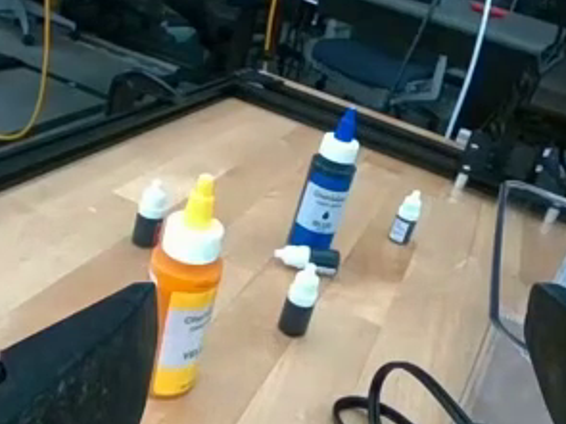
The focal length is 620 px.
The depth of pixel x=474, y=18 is 1090mm.
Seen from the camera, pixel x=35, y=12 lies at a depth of 3503mm.
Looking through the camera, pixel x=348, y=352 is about 409mm away.
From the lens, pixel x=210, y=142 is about 655mm away.
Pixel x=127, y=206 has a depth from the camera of 493mm.
